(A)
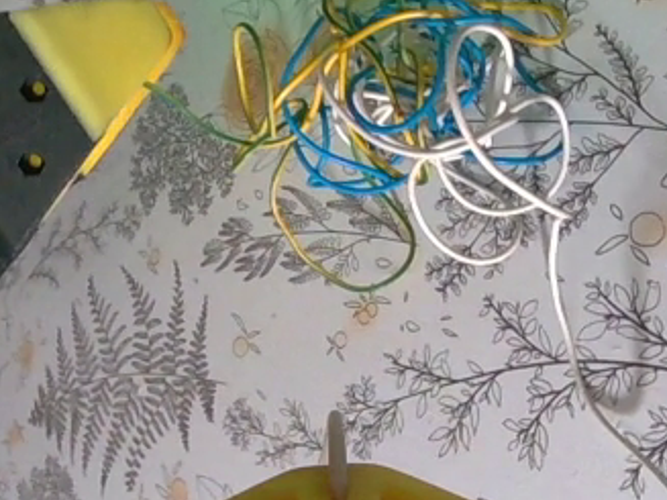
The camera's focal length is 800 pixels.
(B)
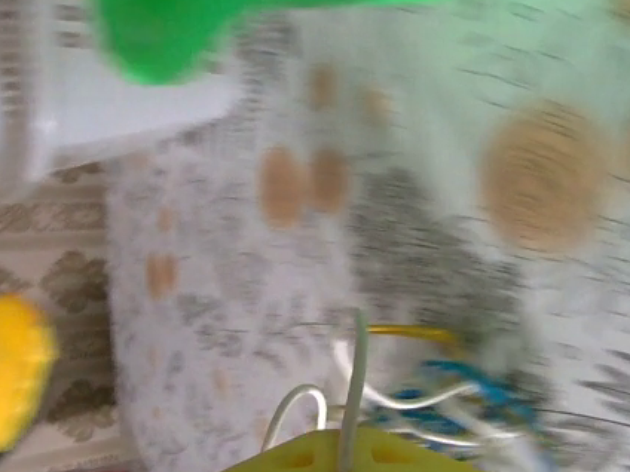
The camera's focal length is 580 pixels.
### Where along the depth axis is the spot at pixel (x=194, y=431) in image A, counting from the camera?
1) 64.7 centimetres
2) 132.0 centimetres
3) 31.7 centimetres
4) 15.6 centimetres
3) 31.7 centimetres

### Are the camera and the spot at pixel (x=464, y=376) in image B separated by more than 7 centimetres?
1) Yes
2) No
1) Yes

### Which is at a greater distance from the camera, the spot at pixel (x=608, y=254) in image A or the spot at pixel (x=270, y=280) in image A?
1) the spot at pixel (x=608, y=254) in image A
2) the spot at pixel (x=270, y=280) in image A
2) the spot at pixel (x=270, y=280) in image A

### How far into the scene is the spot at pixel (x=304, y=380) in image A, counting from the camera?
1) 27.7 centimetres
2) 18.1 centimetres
1) 27.7 centimetres

